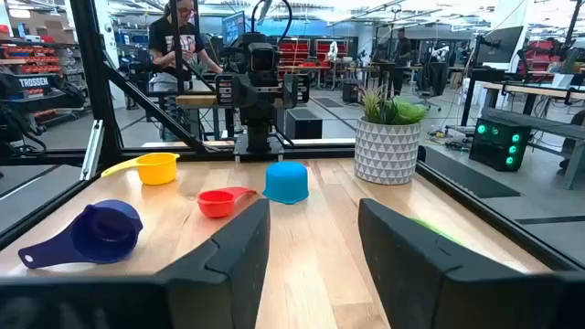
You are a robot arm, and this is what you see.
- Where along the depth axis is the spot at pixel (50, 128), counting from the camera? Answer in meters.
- 3.971 m.
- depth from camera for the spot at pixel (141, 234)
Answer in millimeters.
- 434 mm.
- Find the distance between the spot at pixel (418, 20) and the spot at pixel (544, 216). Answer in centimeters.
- 371.7 cm.
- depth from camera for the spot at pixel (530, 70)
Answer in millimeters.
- 3147 mm.
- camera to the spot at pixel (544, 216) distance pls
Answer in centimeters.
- 214.1 cm.
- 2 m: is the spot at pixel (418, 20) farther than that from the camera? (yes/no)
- Yes.
